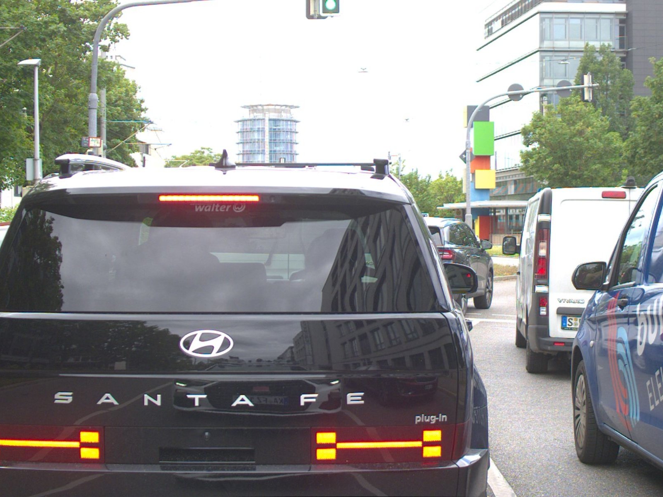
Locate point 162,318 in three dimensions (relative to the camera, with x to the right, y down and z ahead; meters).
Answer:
(-0.52, 0.22, 4.40)

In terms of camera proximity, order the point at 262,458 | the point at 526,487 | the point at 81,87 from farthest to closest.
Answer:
the point at 81,87 → the point at 526,487 → the point at 262,458

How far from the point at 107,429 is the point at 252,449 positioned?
0.46 m

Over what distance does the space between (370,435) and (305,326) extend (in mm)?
435

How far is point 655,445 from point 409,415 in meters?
3.17

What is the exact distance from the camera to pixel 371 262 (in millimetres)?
4320

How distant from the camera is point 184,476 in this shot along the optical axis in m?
4.41

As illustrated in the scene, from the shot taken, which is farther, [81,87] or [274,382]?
[81,87]

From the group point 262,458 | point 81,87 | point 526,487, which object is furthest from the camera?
point 81,87

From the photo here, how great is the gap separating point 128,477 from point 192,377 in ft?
1.42

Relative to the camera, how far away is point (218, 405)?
435 cm

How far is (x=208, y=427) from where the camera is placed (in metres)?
4.34

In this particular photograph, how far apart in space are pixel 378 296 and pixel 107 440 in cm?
97

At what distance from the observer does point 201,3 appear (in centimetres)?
2814

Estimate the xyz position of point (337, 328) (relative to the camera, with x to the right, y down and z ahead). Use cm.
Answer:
(2, 25, 441)

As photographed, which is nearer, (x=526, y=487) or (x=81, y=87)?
(x=526, y=487)

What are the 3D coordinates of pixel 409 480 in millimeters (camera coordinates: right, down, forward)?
(243, 718, 4429)

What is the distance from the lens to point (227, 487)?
430 centimetres

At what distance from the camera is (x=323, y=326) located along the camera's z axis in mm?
4467

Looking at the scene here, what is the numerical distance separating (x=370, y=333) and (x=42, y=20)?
1704 inches

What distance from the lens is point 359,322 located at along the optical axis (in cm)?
434

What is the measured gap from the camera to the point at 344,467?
4531mm
